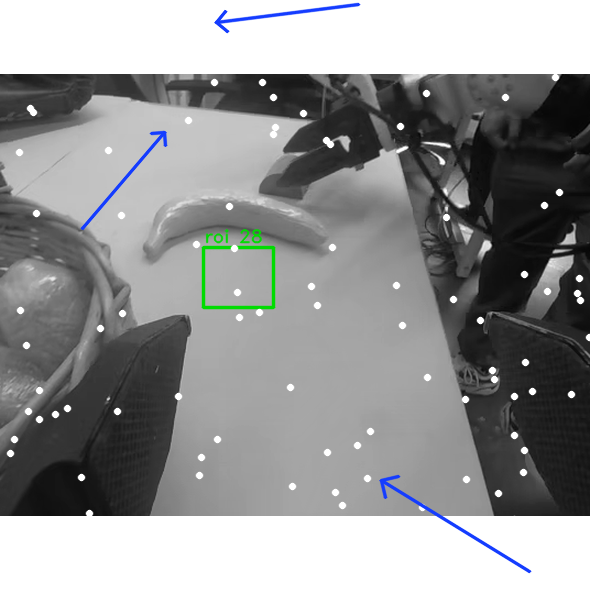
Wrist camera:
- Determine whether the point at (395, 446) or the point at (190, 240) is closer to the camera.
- Closer: the point at (395, 446)
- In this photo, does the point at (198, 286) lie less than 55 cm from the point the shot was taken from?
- yes
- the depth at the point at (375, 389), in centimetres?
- Looks like 27 cm.
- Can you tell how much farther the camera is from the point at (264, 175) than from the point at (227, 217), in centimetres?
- Estimated 10 cm.
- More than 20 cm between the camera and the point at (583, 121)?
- yes
